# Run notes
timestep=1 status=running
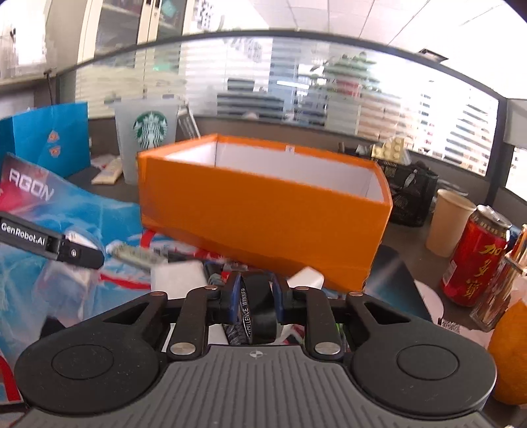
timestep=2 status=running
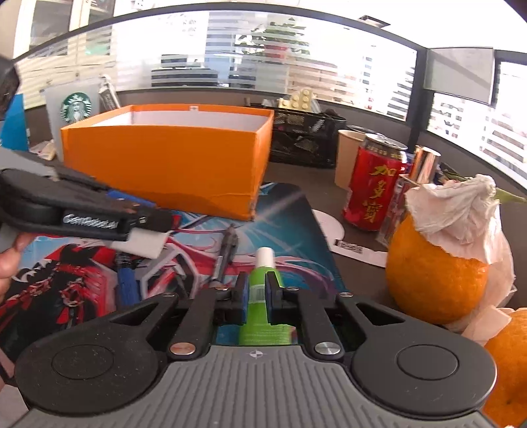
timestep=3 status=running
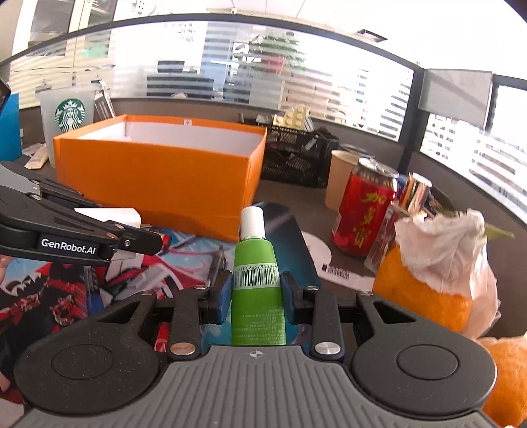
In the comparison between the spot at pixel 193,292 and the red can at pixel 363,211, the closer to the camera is the spot at pixel 193,292.
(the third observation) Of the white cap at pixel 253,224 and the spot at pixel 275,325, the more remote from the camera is the white cap at pixel 253,224.
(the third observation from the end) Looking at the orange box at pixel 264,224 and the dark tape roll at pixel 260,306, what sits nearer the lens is the dark tape roll.
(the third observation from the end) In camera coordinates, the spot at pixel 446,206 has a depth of 29 cm.
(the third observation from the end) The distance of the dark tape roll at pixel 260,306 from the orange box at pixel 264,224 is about 13 cm.
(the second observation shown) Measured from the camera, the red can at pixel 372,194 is 26 cm away.
